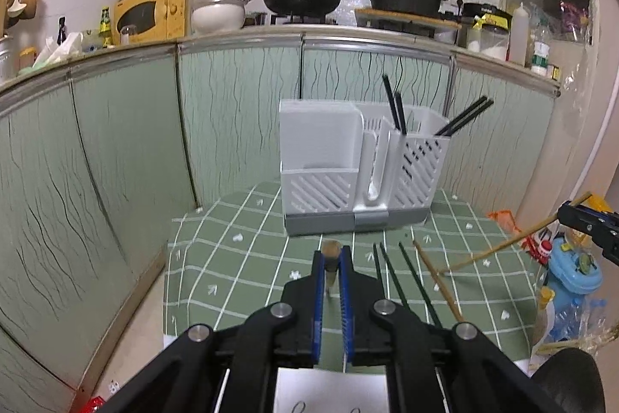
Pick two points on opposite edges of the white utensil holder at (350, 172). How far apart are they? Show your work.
Physical size: about 19.4 cm
Edge pixels: (364, 103), (366, 230)
Apparent size = sqrt((366 - 364)^2 + (230 - 103)^2) = 127 px
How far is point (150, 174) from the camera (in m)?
0.715
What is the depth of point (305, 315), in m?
0.078
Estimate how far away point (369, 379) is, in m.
0.214
